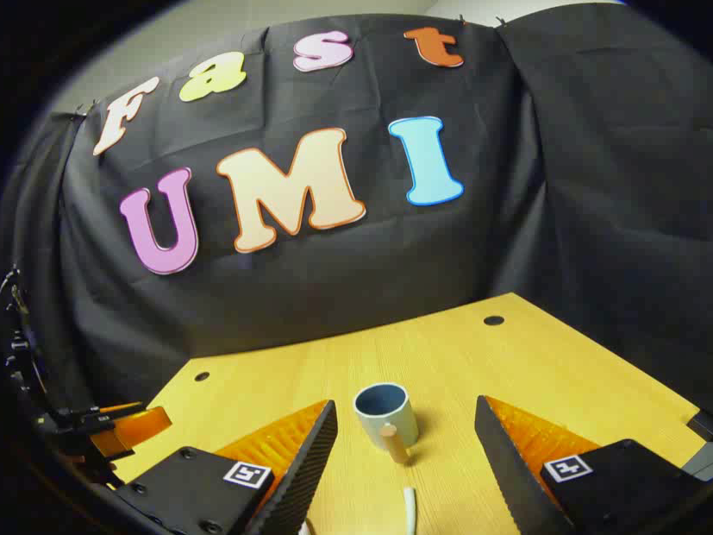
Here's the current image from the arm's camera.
> Who's farther from the camera here, point <365, 435> or point <598, 235>?
point <598, 235>
> What's the camera depth reading for point <278, 366>?
Its depth is about 25.8 in.
> what's the real distance point <597, 193> to point <242, 326>
The distance is about 44.6 in.
> I want to know how far point <242, 326> is from the camera.
It's 30.0 in away.
